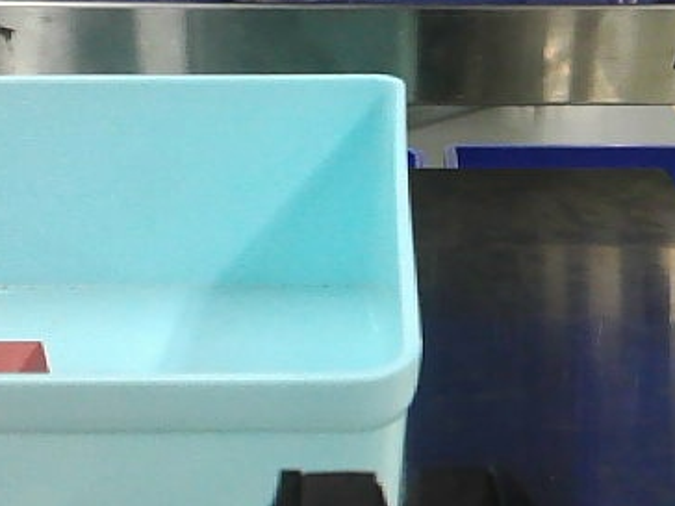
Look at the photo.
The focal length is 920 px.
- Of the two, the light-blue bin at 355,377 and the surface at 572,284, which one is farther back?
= surface at 572,284
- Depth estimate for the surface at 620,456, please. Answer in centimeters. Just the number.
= 31.9
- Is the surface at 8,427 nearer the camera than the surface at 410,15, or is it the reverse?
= surface at 8,427
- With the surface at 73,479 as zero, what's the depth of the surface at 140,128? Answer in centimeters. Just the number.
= 19.2
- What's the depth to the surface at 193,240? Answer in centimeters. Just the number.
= 42.2
